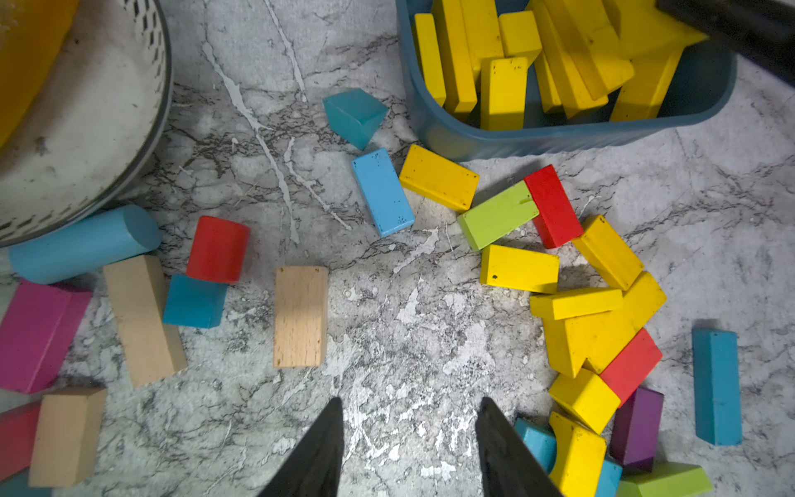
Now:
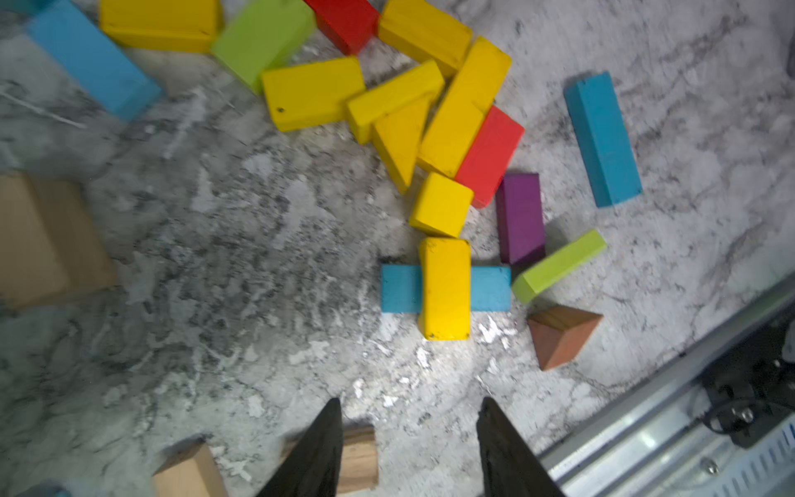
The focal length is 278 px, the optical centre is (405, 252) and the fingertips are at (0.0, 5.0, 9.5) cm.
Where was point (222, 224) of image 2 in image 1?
[414, 337]
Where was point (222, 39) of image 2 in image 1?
[473, 211]
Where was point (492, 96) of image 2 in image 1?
[645, 321]
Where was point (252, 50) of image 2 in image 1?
[490, 227]
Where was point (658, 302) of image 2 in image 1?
out of view
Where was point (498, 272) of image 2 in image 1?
[612, 468]
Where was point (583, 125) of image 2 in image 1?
[706, 367]
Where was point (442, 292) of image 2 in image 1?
[575, 479]
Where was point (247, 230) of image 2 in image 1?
[429, 349]
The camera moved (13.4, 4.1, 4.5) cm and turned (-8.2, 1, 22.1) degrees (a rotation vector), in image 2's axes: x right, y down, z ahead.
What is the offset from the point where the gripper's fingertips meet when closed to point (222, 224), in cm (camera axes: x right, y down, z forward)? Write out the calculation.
Same point in image 1: (414, 337)
Lens distortion: small
With the camera's turn undone = (414, 337) rotated by (8.2, -1, -22.1) degrees = (432, 288)
Disparity in x = 432 − 222 = 210 px
Pixels from centre = 432 − 405 = 27 px
Depth = (focal length × move right − pixels from centre × move ahead) ÷ disparity = (278 × 13.4 − 27 × 4.5) ÷ 210 = (3725.2 − 121.5) ÷ 210 = 3603.7 ÷ 210 = 17.2 cm
Right of the camera = (x − centre x) × depth ÷ focal length = (222 − 405) × 17.2 ÷ 278 = -11.3 cm
Down from the camera = (y − centre y) × depth ÷ focal length = (224 − 252) × 17.2 ÷ 278 = -1.7 cm
Offset = (right, down, depth) − fingertips = (-11.3, -1.7, 17.2) − (0.0, 5.0, 9.5) = (-11.3, -6.7, 7.7) cm
Between the fingers? no
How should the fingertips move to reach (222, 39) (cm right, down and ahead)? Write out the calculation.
Same point in image 1: (473, 211)
Lens distortion: small
With the camera's turn undone = (473, 211) rotated by (8.2, -1, -22.1) degrees = (442, 148)
Disparity in x = 442 − 222 = 220 px
Pixels from centre = 442 − 405 = 37 px
Depth = (focal length × move right − pixels from centre × move ahead) ÷ disparity = (278 × 13.4 − 37 × 4.5) ÷ 220 = (3725.2 − 166.5) ÷ 220 = 3558.7 ÷ 220 = 16.2 cm
Right of the camera ≈ -10.8 cm
Down from the camera ≈ -11.7 cm
Offset = (right, down, depth) − fingertips = (-10.8, -11.7, 16.2) − (0.0, 5.0, 9.5) = (-10.8, -16.7, 6.7) cm
Between the fingers? no
